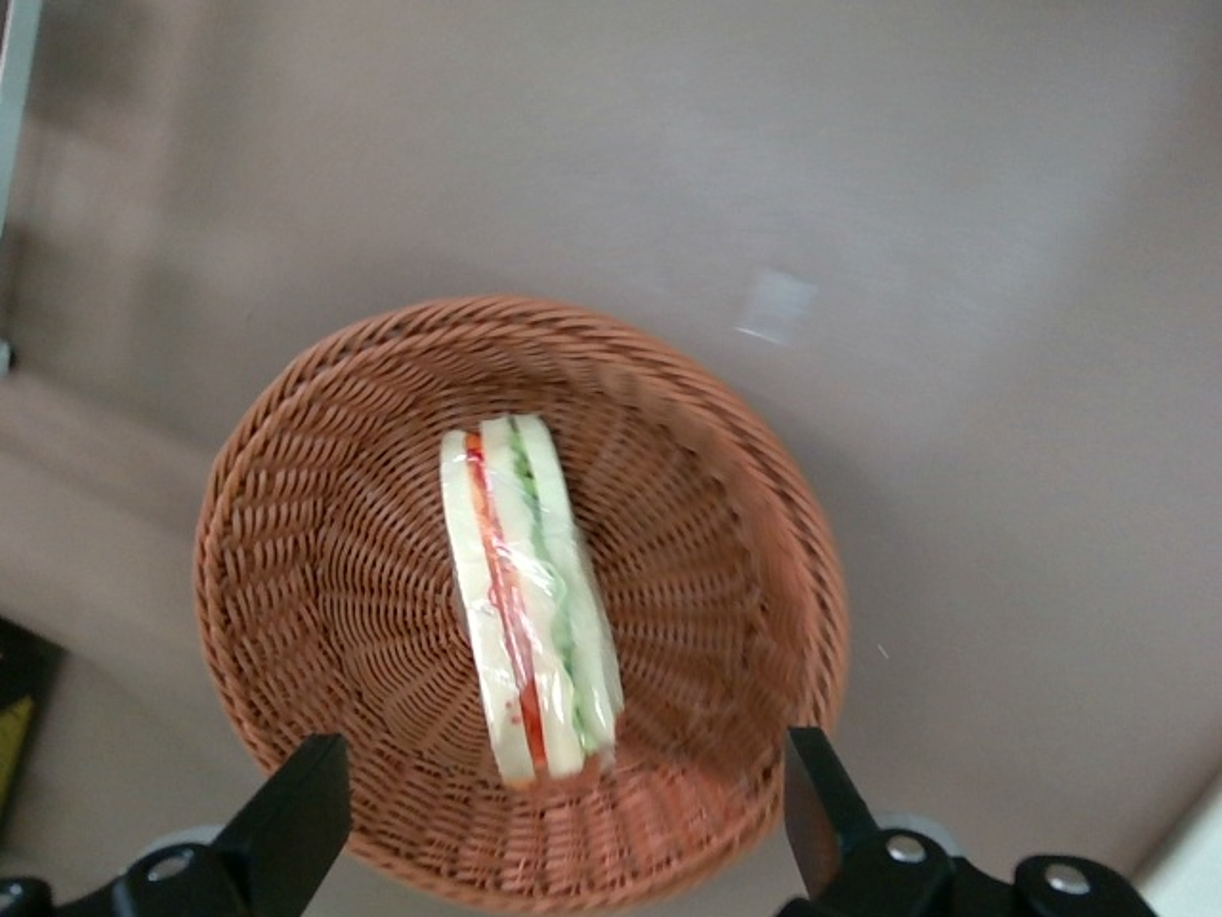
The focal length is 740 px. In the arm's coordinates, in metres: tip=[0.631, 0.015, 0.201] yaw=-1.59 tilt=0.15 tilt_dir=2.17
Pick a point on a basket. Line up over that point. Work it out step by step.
Basket: pixel (333, 631)
Spot straight below the gripper: (637, 479)
Offset right in the picture ≈ -0.162 m
Offset up in the picture ≈ -0.087 m
Picture right, in the arm's axes = (cos(yaw), sin(yaw)) = (cos(-1.59), sin(-1.59)) = (-0.019, -1.000)
Picture up, in the arm's axes = (-sin(yaw), cos(yaw)) = (1.000, -0.019)
Move = offset right * picture right + offset up * picture up = -0.162 * (-0.019, -1.000) + (-0.087) * (1.000, -0.019) = (-0.084, 0.164) m
Goal = tip + move = (0.631, 0.015) + (-0.084, 0.164) = (0.547, 0.179) m
Distance to move = sqrt((-0.084)^2 + 0.164^2) = 0.184 m
Lined up already (within 0.02 m)? 0.184 >= 0.02, so no
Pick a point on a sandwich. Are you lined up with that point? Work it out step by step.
Sandwich: pixel (531, 606)
Spot straight below the gripper: (637, 479)
Offset right in the picture ≈ -0.033 m
Offset up in the picture ≈ -0.029 m
Picture right, in the arm's axes = (cos(yaw), sin(yaw)) = (cos(-1.59), sin(-1.59)) = (-0.019, -1.000)
Picture up, in the arm's axes = (-sin(yaw), cos(yaw)) = (1.000, -0.019)
Move = offset right * picture right + offset up * picture up = -0.033 * (-0.019, -1.000) + (-0.029) * (1.000, -0.019) = (-0.028, 0.034) m
Goal = tip + move = (0.631, 0.015) + (-0.028, 0.034) = (0.603, 0.049) m
Distance to move = sqrt((-0.028)^2 + 0.034^2) = 0.044 m
Lined up (within 0.02 m)? 0.044 >= 0.02, so no
